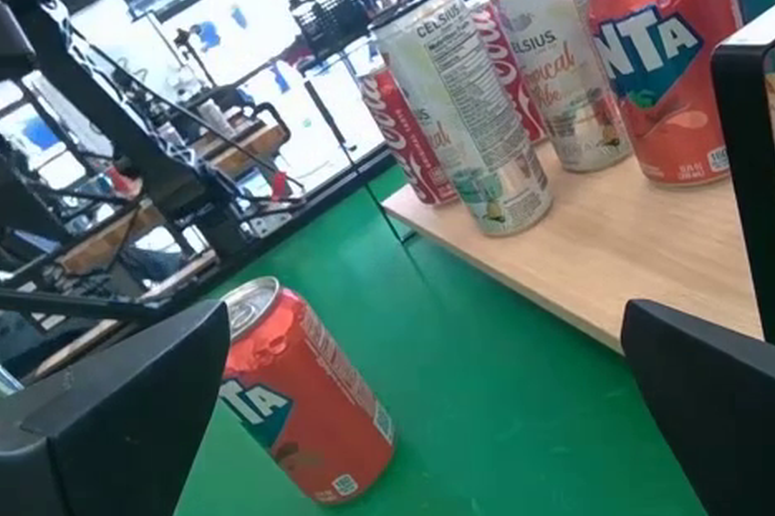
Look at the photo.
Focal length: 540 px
I'd like to know the width of the white can near [433, 48]. I need it in centimeters. Just the number.
=> 5.2
I need to know which is nearer the camera, the white can near [433, 48] or the red Coca-Cola can near [381, 93].
=> white can
What's your best estimate of how long the white can near [433, 48] is, in centimeters? Just the number.
=> 15.4
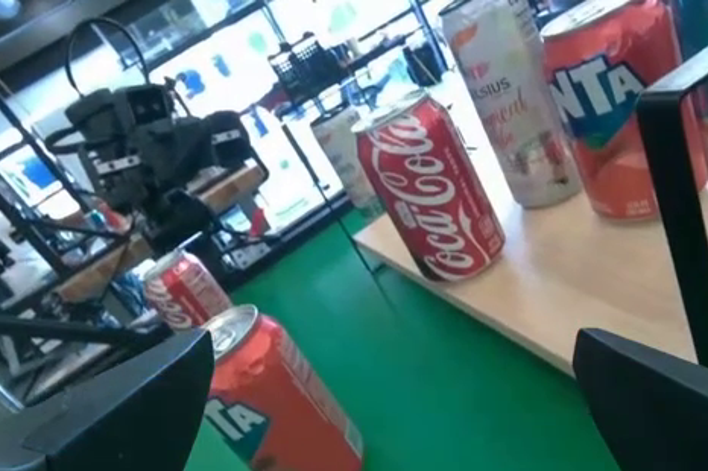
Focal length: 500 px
I'd like to know the width of the red Coca-Cola can near [414, 157]. I need it in centimeters. Just the number.
=> 6.2
What's your best estimate of how long the red Coca-Cola can near [414, 157] is, in centimeters? Just the number.
=> 12.2
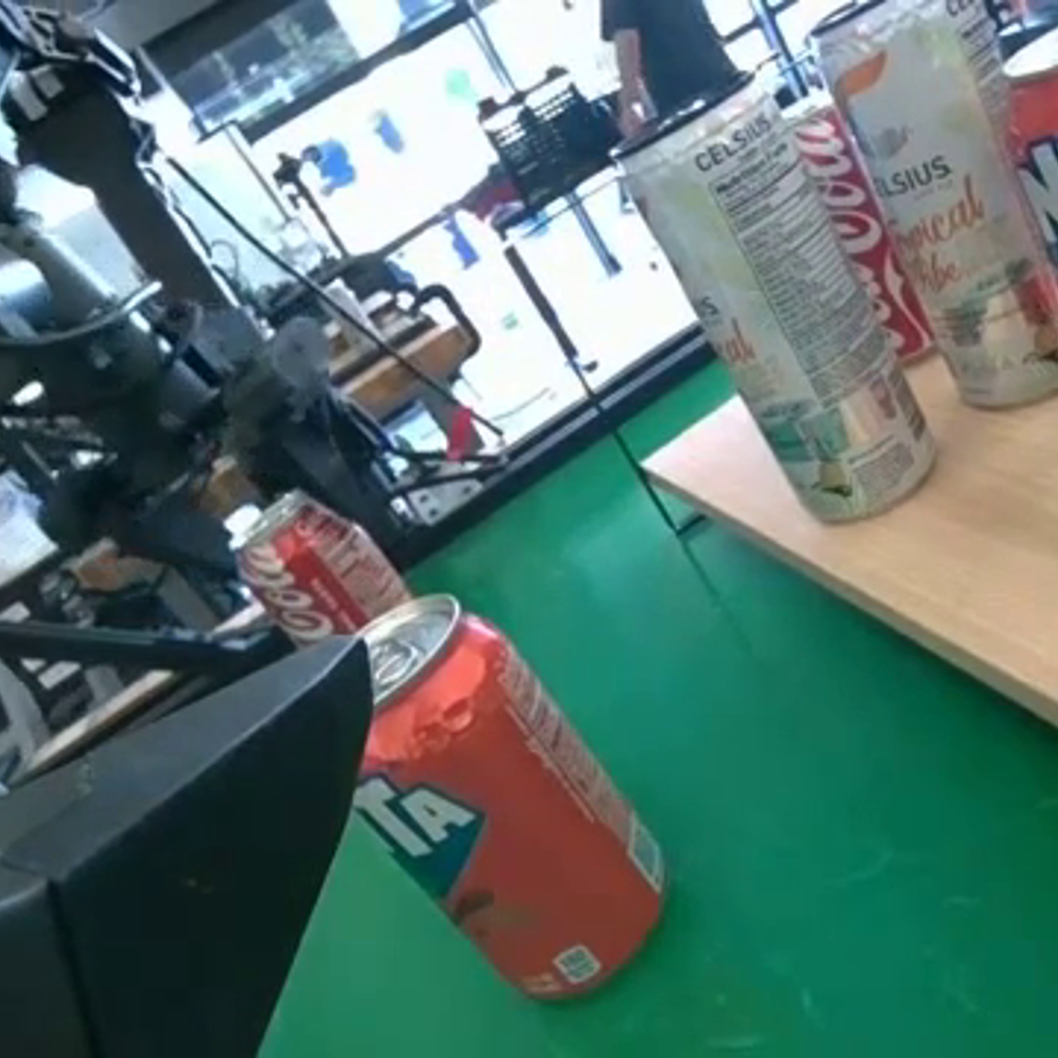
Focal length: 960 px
I'd like to know the width of the red can near [492, 806]. I need it in centimeters. Just the number.
=> 6.1
What's your best estimate of how long the red can near [492, 806] is, in centimeters? Just the number.
=> 12.8
